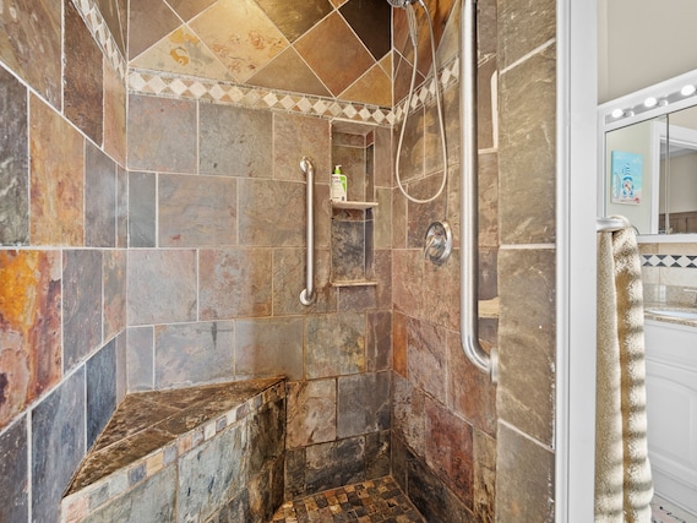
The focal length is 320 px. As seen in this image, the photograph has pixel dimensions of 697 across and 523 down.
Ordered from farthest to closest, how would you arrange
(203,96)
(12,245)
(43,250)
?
(203,96) → (43,250) → (12,245)

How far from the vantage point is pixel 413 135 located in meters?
1.49

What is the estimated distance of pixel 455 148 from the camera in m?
1.21

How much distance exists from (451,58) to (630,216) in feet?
3.89

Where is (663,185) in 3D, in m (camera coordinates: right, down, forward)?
(1.56, -0.38, 1.60)

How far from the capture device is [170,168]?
4.26ft

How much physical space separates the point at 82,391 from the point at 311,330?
33.5 inches

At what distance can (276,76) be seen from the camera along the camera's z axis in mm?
1442

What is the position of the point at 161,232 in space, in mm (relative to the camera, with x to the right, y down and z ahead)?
(-759, -119, 1288)

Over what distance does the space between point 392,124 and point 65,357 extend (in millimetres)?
1574

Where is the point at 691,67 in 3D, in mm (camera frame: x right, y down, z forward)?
(1508, -851, 1415)

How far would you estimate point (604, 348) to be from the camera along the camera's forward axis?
49 centimetres

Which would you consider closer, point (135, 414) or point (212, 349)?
point (135, 414)

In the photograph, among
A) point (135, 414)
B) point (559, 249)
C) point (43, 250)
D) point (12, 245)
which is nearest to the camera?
point (559, 249)

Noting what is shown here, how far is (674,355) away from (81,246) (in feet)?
7.49

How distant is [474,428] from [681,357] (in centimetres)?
107

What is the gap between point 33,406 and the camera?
1.98 ft

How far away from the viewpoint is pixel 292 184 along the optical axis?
57.8 inches

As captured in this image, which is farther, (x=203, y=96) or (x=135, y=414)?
(x=203, y=96)

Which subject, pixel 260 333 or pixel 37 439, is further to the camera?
pixel 260 333

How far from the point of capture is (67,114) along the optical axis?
78 cm

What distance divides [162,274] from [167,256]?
0.08 metres

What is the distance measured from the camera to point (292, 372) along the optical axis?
4.83 feet
